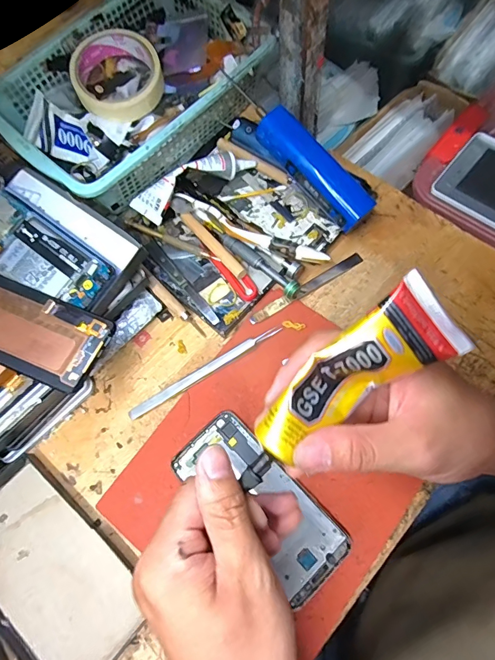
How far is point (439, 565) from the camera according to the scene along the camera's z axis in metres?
0.356

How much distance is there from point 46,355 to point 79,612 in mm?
208

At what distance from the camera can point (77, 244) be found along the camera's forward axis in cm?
36.0

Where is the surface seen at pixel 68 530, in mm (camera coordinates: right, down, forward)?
(-153, 171, 352)

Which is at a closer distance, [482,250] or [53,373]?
[53,373]

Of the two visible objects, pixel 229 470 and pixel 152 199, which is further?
pixel 152 199

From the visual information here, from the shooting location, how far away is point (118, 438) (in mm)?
374

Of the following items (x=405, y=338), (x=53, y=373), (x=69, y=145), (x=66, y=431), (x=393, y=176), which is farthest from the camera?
(x=393, y=176)

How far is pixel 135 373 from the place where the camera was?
0.392 metres

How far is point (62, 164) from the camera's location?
0.424 m

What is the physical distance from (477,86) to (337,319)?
0.439m

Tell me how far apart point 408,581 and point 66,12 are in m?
0.656

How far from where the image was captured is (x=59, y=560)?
1.126 feet

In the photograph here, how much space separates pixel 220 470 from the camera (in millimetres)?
213

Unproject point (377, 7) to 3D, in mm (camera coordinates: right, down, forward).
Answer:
(196, -488, 624)

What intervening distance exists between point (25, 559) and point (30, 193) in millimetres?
329

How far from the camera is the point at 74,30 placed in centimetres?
43.9

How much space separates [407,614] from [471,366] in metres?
0.217

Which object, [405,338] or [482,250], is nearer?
[405,338]

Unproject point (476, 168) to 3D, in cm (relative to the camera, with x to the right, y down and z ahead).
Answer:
(25.4, -18.0, 45.8)

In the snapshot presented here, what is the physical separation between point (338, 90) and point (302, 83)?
211 mm

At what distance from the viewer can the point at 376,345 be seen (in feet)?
0.664

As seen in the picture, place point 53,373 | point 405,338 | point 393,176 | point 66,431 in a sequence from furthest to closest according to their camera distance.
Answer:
point 393,176
point 66,431
point 53,373
point 405,338
